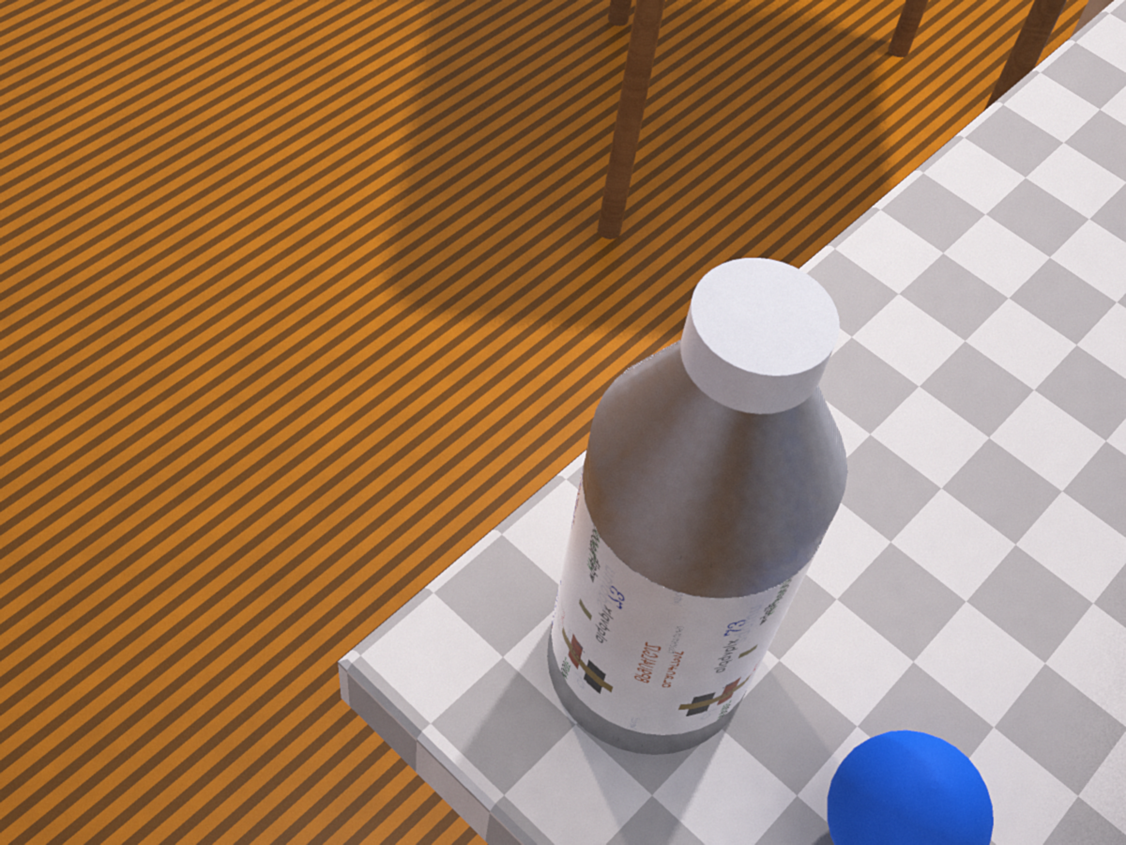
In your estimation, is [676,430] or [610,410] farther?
[610,410]

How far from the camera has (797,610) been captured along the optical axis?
42.1cm

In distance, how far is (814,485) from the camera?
0.981 feet

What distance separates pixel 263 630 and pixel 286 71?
76.5cm

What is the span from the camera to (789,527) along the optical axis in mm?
299

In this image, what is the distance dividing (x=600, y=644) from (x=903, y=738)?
8.4 centimetres

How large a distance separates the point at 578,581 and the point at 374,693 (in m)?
0.085

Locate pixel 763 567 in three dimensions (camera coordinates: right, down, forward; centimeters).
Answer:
(4.4, 3.2, 30.3)

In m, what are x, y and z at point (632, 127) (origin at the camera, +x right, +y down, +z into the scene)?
(0.074, -0.314, 1.470)

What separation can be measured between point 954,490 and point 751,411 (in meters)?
0.198

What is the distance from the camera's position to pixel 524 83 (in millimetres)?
1752

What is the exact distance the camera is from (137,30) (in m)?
1.738

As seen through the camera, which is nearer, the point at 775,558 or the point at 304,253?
the point at 775,558

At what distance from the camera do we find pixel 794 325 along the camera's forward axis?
275 mm

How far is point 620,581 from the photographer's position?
0.322 m

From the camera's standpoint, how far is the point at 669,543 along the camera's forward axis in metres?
0.299

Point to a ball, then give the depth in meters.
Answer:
(908, 794), 0.347 meters

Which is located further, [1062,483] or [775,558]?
[1062,483]
